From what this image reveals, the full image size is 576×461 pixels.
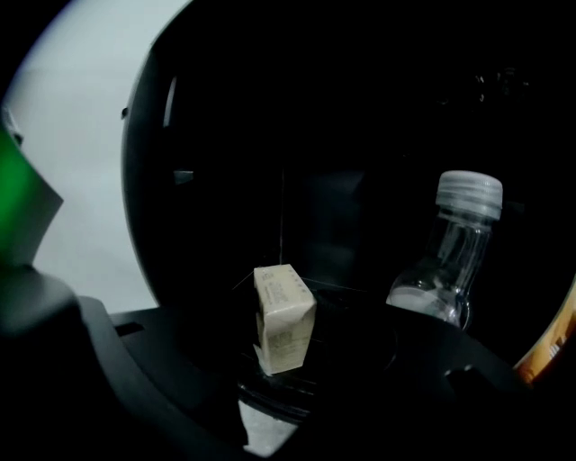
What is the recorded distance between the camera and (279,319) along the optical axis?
0.263ft

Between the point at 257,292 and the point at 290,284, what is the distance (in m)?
0.03

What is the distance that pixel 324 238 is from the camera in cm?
33.6

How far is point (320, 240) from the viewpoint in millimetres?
342

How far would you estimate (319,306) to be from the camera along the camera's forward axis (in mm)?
86

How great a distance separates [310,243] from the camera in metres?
0.35

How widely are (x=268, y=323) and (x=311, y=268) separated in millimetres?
310

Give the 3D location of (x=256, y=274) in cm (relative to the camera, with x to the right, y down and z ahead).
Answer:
(-2.6, 4.1, 10.9)

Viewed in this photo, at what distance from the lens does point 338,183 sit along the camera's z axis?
0.957ft

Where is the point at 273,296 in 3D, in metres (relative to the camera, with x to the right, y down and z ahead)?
(-0.010, 0.051, 0.090)

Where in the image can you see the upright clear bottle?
(451, 252)

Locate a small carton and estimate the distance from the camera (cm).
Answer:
[284,315], 8.1 cm

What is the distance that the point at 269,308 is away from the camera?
7.9cm

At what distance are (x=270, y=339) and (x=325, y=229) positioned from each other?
27.7 cm

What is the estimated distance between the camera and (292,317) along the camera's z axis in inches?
3.27
